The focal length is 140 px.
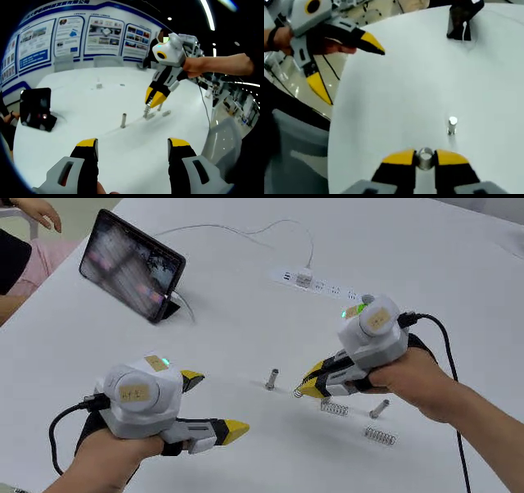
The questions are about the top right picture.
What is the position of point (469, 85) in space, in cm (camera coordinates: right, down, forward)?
(15.3, -2.3, 24.6)

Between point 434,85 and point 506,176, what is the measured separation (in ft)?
0.760

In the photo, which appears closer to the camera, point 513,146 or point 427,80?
point 513,146

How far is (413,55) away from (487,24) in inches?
11.14

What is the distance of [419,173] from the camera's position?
201mm

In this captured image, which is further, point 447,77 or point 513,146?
point 447,77

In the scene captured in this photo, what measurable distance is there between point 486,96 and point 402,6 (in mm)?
788

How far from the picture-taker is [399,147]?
236 mm

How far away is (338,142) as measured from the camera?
0.286m

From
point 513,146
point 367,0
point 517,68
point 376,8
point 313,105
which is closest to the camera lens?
point 513,146

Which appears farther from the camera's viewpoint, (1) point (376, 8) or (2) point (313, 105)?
(1) point (376, 8)

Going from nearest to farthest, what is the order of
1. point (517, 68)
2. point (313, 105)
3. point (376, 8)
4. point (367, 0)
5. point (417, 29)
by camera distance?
point (517, 68) < point (417, 29) < point (313, 105) < point (367, 0) < point (376, 8)

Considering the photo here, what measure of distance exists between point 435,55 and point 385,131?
22.1cm

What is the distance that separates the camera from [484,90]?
0.229 meters

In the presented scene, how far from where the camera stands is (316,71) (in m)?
0.164

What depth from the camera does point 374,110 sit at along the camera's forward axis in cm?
29.5

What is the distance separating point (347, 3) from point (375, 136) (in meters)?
2.730

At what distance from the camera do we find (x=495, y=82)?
226mm

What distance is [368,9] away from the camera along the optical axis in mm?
2844

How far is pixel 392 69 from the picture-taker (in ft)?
1.122

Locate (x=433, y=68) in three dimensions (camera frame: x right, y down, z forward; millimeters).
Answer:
(91, -68, 301)

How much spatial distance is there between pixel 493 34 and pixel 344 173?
1.761 ft

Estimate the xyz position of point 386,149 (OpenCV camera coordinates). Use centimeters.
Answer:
(-1.7, 9.8, 24.2)
